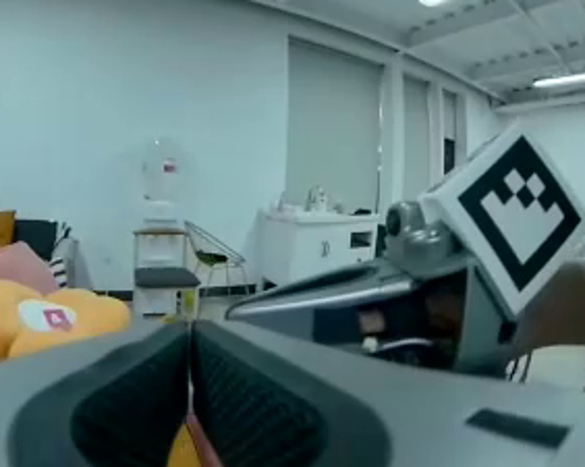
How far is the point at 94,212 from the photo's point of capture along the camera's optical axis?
199.1 centimetres

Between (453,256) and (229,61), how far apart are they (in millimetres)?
2748

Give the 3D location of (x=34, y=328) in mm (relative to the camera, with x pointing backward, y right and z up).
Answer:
(-386, -390, -176)

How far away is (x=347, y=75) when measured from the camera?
3294mm

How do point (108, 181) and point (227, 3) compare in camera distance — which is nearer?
point (108, 181)

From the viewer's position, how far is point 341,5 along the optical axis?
2.775m

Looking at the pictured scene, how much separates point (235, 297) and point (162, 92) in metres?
1.847

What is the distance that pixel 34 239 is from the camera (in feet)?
5.552

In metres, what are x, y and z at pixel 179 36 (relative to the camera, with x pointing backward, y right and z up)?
(-2.103, -0.845, 1.613)

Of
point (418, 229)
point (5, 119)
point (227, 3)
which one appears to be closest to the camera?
point (418, 229)

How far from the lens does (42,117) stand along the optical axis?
162.7 cm

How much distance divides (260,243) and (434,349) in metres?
2.704

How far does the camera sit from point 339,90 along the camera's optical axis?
323.6 centimetres

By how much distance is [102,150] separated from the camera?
76.28 inches

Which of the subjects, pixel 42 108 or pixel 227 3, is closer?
pixel 42 108

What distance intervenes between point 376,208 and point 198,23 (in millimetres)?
2790

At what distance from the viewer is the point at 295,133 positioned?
9.695 feet

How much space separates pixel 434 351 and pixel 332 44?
3546mm

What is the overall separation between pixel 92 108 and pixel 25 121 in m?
0.516

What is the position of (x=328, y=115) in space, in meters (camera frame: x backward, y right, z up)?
(-3.184, 0.418, 1.200)

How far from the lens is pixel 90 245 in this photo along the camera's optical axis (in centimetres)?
202.1

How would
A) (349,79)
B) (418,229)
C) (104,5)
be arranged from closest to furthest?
1. (418,229)
2. (104,5)
3. (349,79)

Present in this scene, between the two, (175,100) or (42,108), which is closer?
(42,108)
